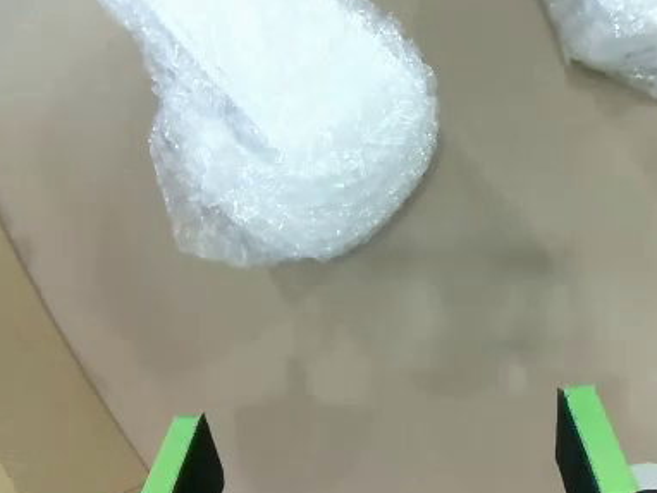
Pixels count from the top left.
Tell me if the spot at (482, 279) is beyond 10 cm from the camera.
Yes.
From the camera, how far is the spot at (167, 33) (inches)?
About 7.5 in.
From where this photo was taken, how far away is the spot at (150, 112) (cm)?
About 28.4 cm.
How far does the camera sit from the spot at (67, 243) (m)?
About 0.289 m.
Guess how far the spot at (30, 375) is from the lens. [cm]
About 24.6 cm.
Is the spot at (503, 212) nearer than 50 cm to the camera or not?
Yes.
